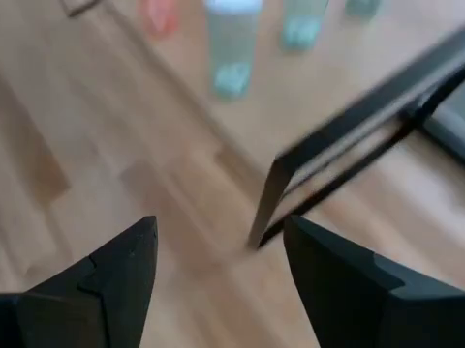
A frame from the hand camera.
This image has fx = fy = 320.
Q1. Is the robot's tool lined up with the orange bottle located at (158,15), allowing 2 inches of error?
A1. No

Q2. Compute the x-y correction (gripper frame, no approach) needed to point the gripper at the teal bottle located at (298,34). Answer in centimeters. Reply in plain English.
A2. The sideways and vertical offset from the gripper's axis to the teal bottle located at (298,34) is 5.1 centimeters to the right and 6.8 centimeters up.

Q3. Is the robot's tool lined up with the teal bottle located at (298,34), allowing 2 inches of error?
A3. No

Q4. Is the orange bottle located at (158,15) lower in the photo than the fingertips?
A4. No.

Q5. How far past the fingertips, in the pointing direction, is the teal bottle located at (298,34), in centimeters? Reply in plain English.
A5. Counting only the direction the gripper points, the teal bottle located at (298,34) is ahead of the jaw tips by 11.0 centimeters.

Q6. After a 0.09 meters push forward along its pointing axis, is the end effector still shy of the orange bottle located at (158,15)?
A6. Yes

